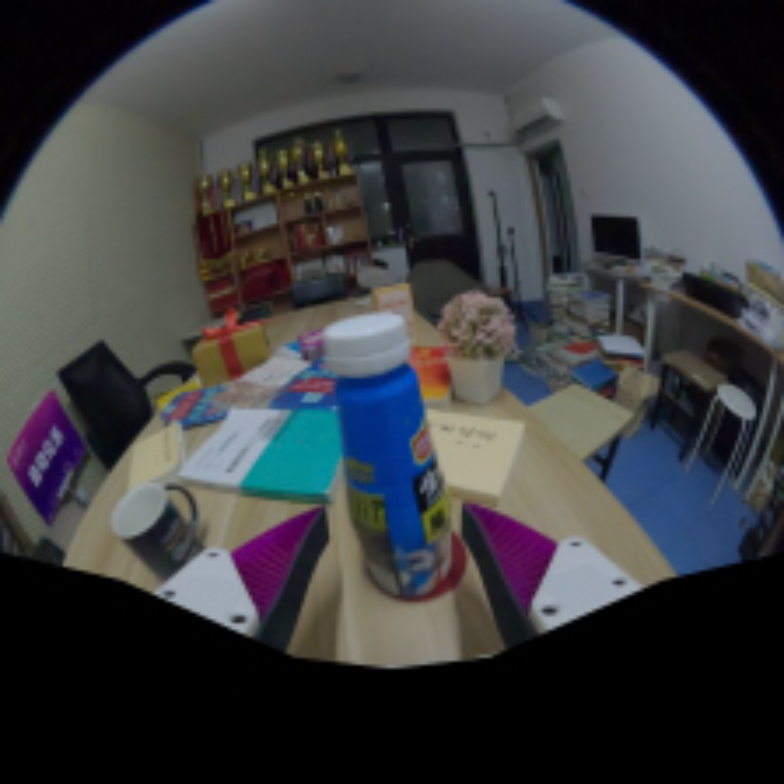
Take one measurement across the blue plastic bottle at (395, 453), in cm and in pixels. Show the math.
True span ≈ 4.9 cm
Endpoints: (343, 464), (432, 446)
Span in pixels = √((432 − 343)² + (464 − 446)²) = 91 px
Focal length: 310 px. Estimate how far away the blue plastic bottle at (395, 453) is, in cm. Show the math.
Depth = focal length × true span / span in pixels = 310 × 4.9 / 91 = 16.7 cm
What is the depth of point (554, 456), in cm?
32.9
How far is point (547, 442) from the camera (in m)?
0.355
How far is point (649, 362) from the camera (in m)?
1.420
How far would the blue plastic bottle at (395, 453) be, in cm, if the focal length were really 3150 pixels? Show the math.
Depth = focal length × true span / span in pixels = 3150 × 4.9 / 91 = 169.6 cm
